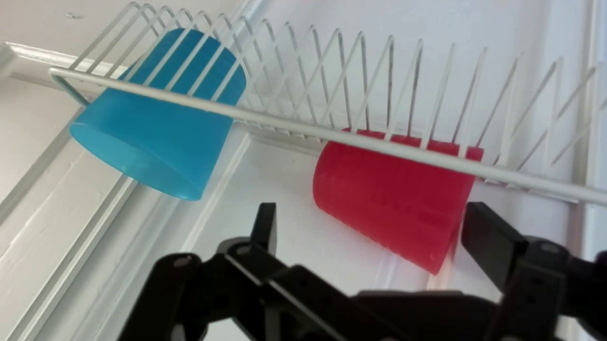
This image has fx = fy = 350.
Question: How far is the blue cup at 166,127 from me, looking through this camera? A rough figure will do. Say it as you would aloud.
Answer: Eighteen centimetres.

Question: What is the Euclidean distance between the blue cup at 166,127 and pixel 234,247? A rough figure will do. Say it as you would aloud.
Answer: Nine centimetres.

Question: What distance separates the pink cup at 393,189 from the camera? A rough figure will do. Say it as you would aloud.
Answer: Eighteen centimetres.

